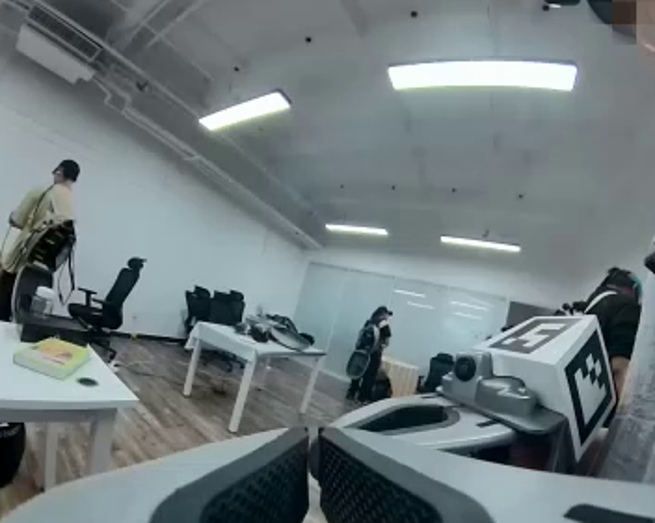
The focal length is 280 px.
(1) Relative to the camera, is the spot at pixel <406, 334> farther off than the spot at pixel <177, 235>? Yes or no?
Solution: Yes
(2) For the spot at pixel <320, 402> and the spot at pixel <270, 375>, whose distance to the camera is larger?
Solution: The spot at pixel <270, 375>
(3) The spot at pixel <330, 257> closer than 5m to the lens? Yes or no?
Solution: No
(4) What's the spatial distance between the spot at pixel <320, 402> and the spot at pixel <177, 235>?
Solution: 3.39m
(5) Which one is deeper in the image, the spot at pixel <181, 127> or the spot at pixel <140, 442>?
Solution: The spot at pixel <181, 127>
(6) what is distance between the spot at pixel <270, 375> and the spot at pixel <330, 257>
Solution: 3.31m
